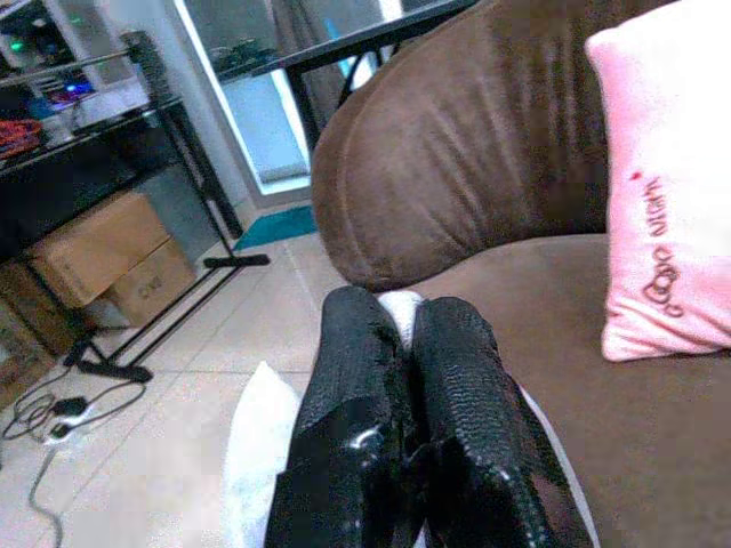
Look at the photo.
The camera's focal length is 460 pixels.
Does the gap between the lens and the point at (x=495, y=94) exceed 200 centimeters?
1: No 2: Yes
Answer: 1: No
how far is the point at (x=495, y=94) from the point at (x=668, y=211) in real life
1: 163.5 centimeters 2: 34.1 centimeters 3: 74.6 centimeters 4: 15.6 centimeters
Answer: 2: 34.1 centimeters
Which has the larger distance to the camera, the point at (x=668, y=211) or the point at (x=121, y=489)?
1: the point at (x=121, y=489) 2: the point at (x=668, y=211)
Answer: 1: the point at (x=121, y=489)
what is distance of the point at (x=30, y=139) to the camera
1: 123.9 centimeters 2: 259.3 centimeters
Answer: 1: 123.9 centimeters
What distance is the point at (x=226, y=485) from the camera at?
1: 102.2 centimeters 2: 52.5 centimeters
Answer: 2: 52.5 centimeters
Camera distance of the point at (x=233, y=443)?
1: 37.1 centimeters 2: 55.6 centimeters
Answer: 2: 55.6 centimeters
